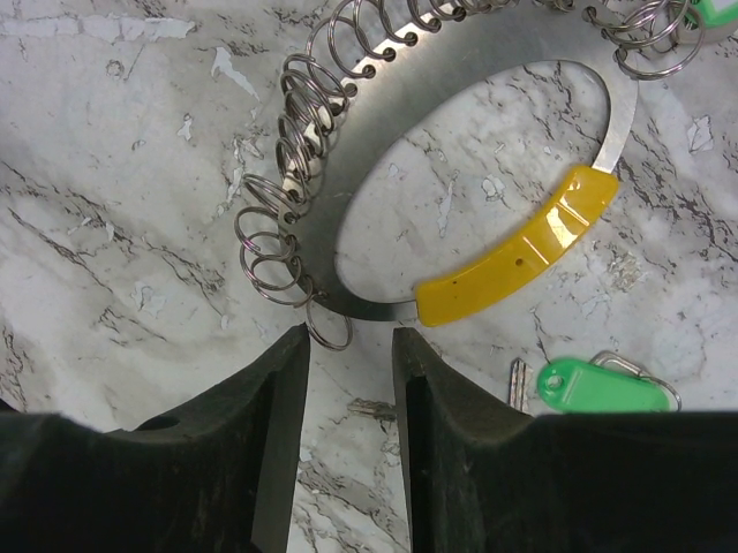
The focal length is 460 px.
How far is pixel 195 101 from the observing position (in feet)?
0.510

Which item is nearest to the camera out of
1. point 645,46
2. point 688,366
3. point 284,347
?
point 284,347

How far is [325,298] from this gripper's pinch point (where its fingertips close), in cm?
2.8

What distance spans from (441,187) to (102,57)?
0.124m

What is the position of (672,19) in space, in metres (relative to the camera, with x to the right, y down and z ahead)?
(0.093, -0.080, 0.139)

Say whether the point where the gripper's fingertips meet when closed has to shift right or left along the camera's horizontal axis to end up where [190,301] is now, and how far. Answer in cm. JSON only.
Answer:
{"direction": "left", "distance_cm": 6.4}

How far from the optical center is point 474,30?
0.143m

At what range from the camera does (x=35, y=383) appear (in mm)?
194

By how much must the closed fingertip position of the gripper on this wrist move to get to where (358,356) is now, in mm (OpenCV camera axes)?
(2, 13, 31)

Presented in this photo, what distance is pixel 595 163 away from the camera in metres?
0.152

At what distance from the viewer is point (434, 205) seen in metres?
0.161

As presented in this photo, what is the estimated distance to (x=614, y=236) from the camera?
0.523 ft

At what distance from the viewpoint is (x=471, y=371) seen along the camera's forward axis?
179 millimetres

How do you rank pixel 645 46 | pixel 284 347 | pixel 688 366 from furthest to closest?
pixel 688 366 → pixel 645 46 → pixel 284 347

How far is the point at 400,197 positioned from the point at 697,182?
10.1 cm

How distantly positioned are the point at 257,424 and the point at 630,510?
6.1 centimetres

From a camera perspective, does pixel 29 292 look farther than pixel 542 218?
Yes

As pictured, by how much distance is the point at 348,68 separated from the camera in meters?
0.149

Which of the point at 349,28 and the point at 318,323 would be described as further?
the point at 318,323

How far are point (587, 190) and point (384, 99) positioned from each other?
7.4 centimetres

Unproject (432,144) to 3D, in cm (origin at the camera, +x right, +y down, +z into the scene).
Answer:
(2.1, -4.6, 15.4)

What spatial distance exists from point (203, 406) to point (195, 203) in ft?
0.339

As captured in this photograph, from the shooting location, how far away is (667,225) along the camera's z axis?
157mm

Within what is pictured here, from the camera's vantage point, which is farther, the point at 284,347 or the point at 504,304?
the point at 504,304

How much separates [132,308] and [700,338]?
220mm

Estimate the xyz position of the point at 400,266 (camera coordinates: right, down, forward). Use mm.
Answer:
(11, -4, 168)

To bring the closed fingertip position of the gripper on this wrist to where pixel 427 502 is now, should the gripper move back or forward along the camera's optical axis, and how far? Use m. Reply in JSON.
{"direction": "back", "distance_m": 0.076}
